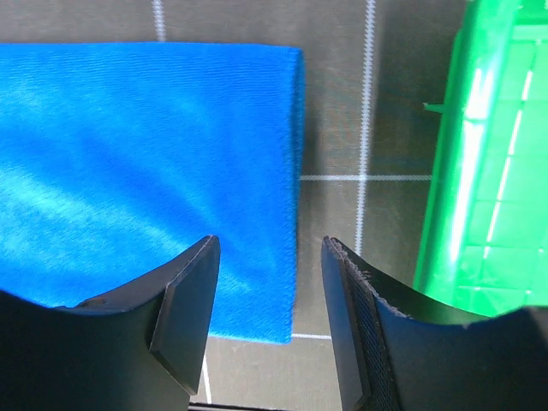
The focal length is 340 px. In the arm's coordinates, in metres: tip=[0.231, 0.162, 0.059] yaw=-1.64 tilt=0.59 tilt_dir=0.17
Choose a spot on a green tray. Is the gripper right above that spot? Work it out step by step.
Green tray: pixel (482, 265)
Where the gripper would land: (278, 222)
Gap right in the picture ≈ 0.112 m
Gap up in the picture ≈ -0.025 m
Picture right, in the arm's axes = (cos(yaw), sin(yaw)) = (cos(-1.64), sin(-1.64)) = (-0.069, -0.998)
Picture up, in the arm's axes = (-sin(yaw), cos(yaw)) = (0.998, -0.069)
Move = gap right × picture right + gap up × picture up = 0.112 × (-0.069, -0.998) + (-0.025) × (0.998, -0.069) = (-0.033, -0.110) m
Goal = tip + move = (0.231, 0.162) + (-0.033, -0.110) = (0.198, 0.052) m
Distance to move = √((-0.033)² + (-0.110)²) = 0.115 m
Lined up (within 0.02 m)? 0.115 ≥ 0.02, so no
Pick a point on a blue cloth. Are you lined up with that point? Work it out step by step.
Blue cloth: pixel (141, 149)
Where the gripper would land: (278, 222)
Gap right in the picture ≈ -0.076 m
Gap up in the picture ≈ 0.036 m
Picture right, in the arm's axes = (cos(yaw), sin(yaw)) = (cos(-1.64), sin(-1.64)) = (-0.069, -0.998)
Picture up, in the arm's axes = (-sin(yaw), cos(yaw)) = (0.998, -0.069)
Move = gap right × picture right + gap up × picture up = -0.076 × (-0.069, -0.998) + 0.036 × (0.998, -0.069) = (0.041, 0.073) m
Goal = tip + move = (0.231, 0.162) + (0.041, 0.073) = (0.272, 0.235) m
Distance to move = √(0.041² + 0.073²) = 0.084 m
Lined up (within 0.02 m)? 0.084 ≥ 0.02, so no
